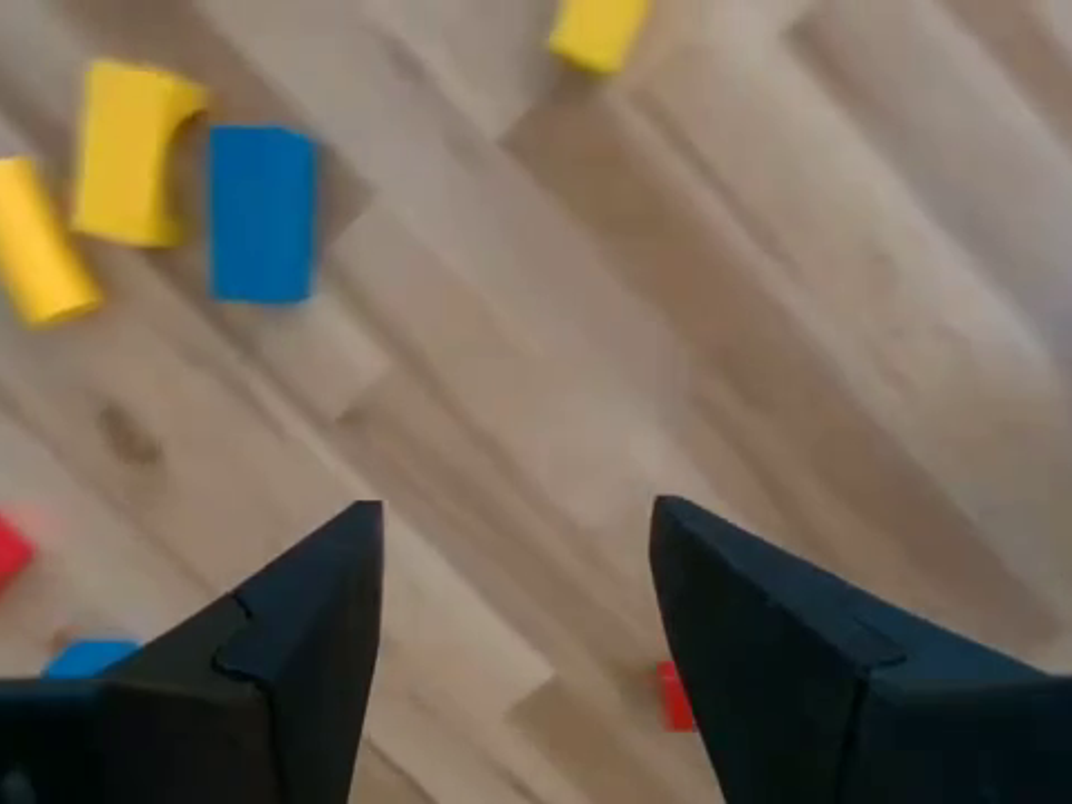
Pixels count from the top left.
How long is the blue block at <260, 213>, as best you can tell, in cm? Just the number. Answer: 6
Give me the depth of the yellow cylinder at <30, 237>. Give it in cm. Just the number. Answer: 27
Does the blue block at <260, 213> fit in 2.1 cm of space side to side? Reply YES or NO. Answer: NO.
What's the depth of the yellow block at <132, 152> in this frame, in cm? Just the number. Answer: 26
Distance, the yellow block at <132, 152> to the yellow cylinder at <30, 237>, in cm? Just the number. Answer: 5
